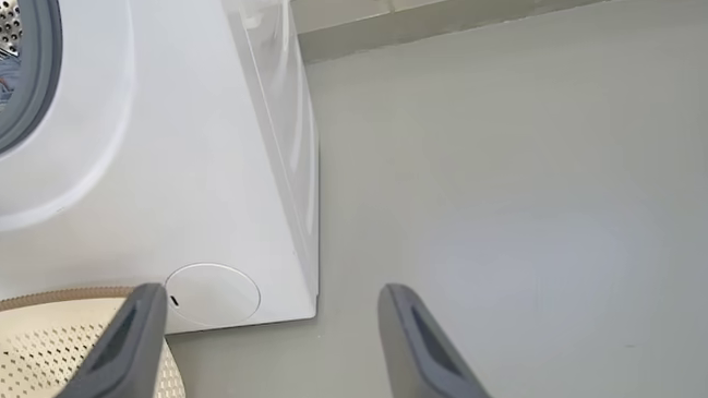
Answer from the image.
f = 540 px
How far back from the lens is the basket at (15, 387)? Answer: 56.5cm
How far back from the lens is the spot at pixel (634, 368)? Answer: 53.1cm
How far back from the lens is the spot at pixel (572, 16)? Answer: 116.1cm
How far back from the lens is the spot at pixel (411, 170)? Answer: 83.2cm
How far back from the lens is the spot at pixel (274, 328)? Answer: 62.2cm
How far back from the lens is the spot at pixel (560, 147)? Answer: 81.6cm
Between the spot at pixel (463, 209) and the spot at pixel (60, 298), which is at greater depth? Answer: the spot at pixel (463, 209)
